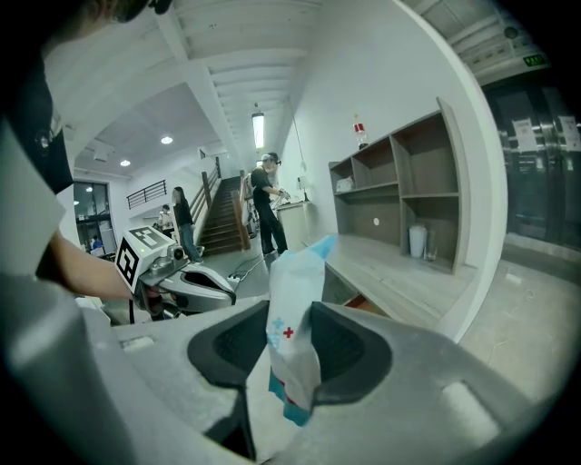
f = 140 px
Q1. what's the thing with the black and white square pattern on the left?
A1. A fiducial marker on a handheld device

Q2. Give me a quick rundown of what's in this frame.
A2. A fisheye view of a gripper holding a white and blue packet in front of a desk with shelves, with a few people and a staircase in the background of a white-walled room.

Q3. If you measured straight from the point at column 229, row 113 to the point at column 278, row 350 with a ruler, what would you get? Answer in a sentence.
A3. The point at column 229, row 113 and the point at column 278, row 350 sit about 124.3 inches from each other.

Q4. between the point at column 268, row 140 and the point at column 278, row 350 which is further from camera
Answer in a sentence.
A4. For the point at column 268, row 140 versus the point at column 278, row 350, the deeper object is the point at column 268, row 140.

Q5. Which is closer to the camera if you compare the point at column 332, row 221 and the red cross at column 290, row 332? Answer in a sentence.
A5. Out of the point at column 332, row 221 and the red cross at column 290, row 332, closest to the camera is the red cross at column 290, row 332.

